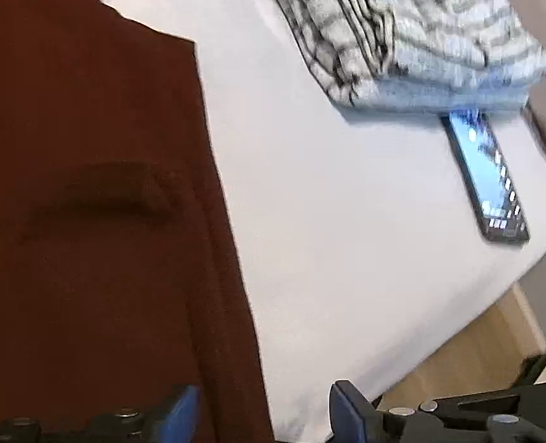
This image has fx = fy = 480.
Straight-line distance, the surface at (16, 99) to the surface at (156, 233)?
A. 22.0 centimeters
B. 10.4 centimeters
B

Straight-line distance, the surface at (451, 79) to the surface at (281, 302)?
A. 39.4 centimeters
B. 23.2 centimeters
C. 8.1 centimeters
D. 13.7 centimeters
B

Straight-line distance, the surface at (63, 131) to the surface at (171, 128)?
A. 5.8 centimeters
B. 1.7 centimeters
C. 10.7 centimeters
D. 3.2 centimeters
A

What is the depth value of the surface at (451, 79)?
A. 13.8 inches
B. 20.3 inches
A

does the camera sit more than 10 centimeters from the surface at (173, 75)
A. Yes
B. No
A

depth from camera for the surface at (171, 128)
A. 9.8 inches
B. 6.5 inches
A

